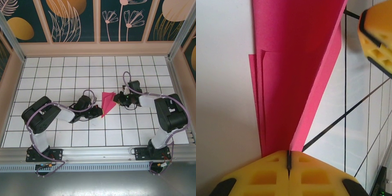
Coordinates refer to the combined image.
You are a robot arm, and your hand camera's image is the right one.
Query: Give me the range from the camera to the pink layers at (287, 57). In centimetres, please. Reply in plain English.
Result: It's 9.0 centimetres away.
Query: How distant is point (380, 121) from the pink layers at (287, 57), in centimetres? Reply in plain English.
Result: The distance is about 33.0 centimetres.
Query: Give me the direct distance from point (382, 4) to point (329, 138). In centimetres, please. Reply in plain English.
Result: About 10.9 centimetres apart.
